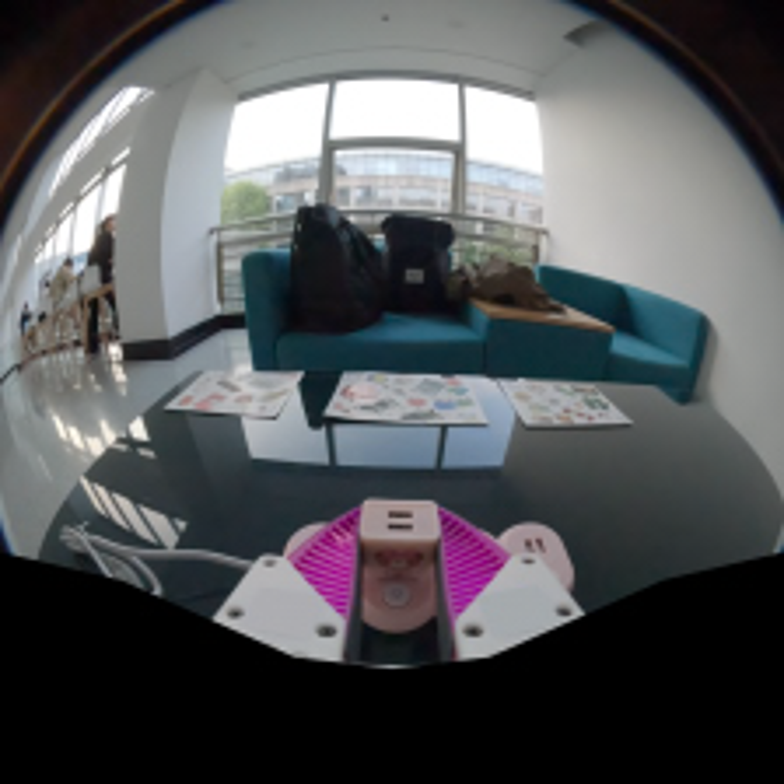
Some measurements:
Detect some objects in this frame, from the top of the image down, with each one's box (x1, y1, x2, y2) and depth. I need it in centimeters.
- black backpack: [290, 203, 385, 332]; 81.0 cm
- black backpack: [382, 214, 455, 312]; 114.2 cm
- teal sofa: [242, 248, 612, 382]; 83.3 cm
- white sticker sheet: [326, 371, 486, 424]; 44.8 cm
- white sticker sheet: [164, 371, 301, 420]; 44.0 cm
- white sticker sheet: [500, 378, 630, 427]; 43.4 cm

